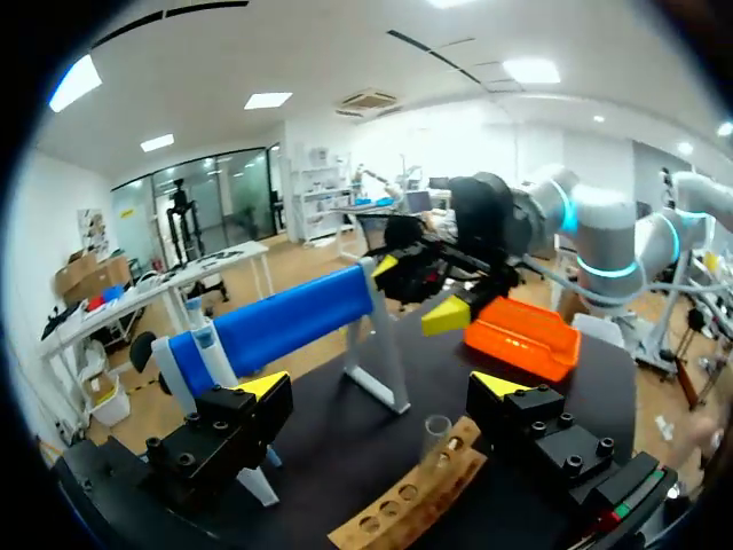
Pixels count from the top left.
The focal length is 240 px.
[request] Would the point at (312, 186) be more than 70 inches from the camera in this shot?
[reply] Yes
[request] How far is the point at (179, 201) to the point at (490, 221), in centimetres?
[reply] The distance is about 308.1 centimetres.
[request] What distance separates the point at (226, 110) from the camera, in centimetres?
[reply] Maybe 236.2 centimetres.
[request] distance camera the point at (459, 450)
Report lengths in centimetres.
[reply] 24.6 centimetres or so.
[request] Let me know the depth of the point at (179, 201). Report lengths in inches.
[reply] Close to 76.7 inches.
